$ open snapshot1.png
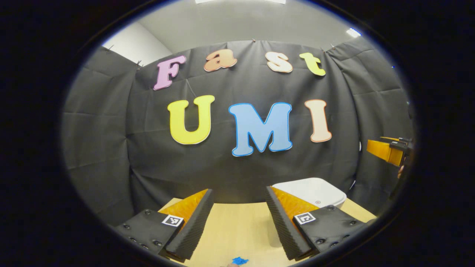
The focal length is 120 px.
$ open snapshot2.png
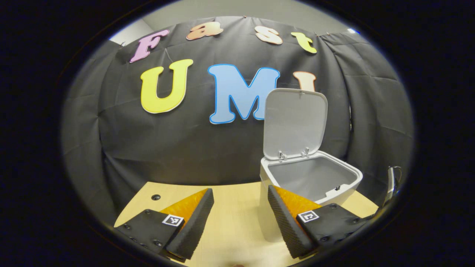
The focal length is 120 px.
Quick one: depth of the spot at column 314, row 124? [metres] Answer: 0.294
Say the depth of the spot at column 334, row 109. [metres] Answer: 0.511
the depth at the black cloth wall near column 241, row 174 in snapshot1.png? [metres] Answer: 0.613
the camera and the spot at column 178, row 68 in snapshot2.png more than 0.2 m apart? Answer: yes
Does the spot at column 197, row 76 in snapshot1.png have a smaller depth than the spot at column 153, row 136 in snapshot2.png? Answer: no
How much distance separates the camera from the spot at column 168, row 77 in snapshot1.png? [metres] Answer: 0.637
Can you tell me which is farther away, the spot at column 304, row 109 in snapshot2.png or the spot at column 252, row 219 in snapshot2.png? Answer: spot at column 252, row 219 in snapshot2.png
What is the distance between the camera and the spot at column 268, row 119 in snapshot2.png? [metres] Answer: 0.280
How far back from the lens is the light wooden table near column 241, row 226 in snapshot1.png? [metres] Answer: 0.420
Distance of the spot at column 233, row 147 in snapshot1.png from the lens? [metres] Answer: 0.621
